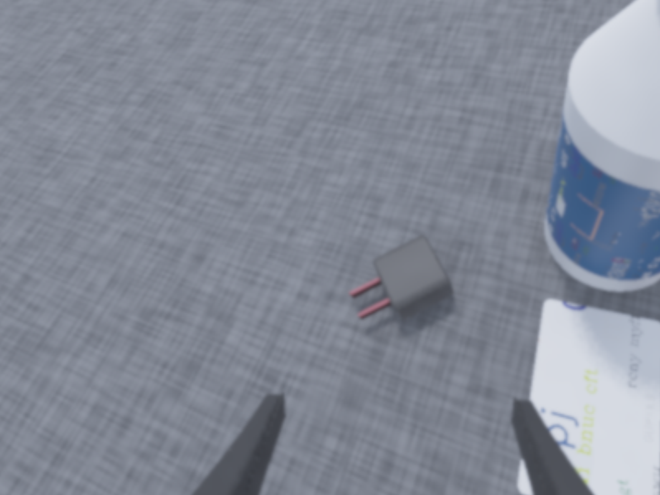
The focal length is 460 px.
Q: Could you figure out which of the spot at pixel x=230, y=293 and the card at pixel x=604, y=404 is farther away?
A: spot at pixel x=230, y=293
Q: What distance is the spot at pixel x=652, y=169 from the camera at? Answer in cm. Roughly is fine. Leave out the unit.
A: 12
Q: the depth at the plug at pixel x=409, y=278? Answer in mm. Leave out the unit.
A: 227
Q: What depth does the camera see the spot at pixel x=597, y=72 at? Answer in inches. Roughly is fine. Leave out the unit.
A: 5
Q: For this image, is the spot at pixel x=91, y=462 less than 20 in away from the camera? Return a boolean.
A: true
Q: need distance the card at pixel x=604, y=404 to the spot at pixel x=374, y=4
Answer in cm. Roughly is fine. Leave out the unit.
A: 32
